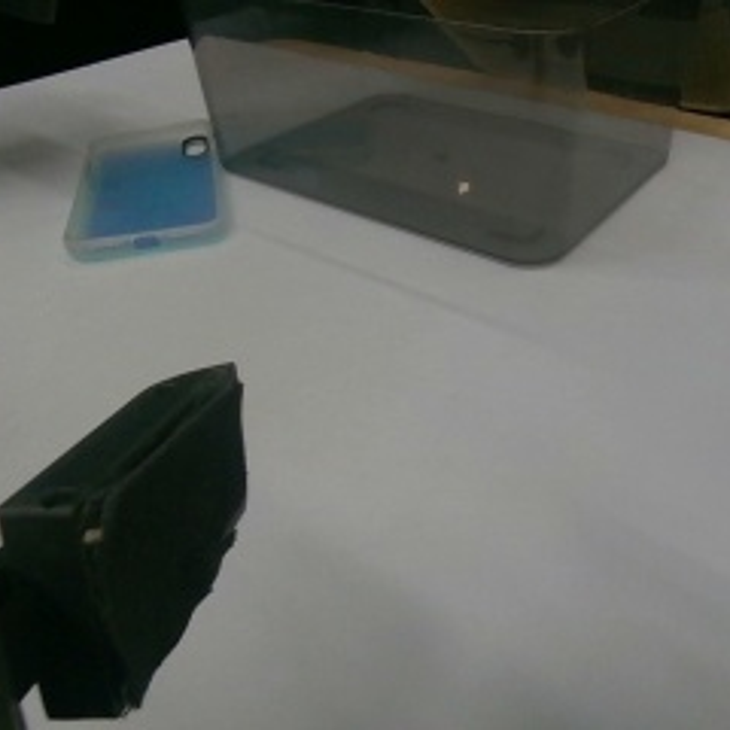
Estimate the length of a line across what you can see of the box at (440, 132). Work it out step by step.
Real size ≈ 24.5 cm
Endpoints: (217, 132), (667, 132)
Apparent size = 667 − 217 = 450 px
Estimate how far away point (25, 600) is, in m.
0.06
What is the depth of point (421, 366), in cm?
24.6
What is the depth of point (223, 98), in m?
0.35
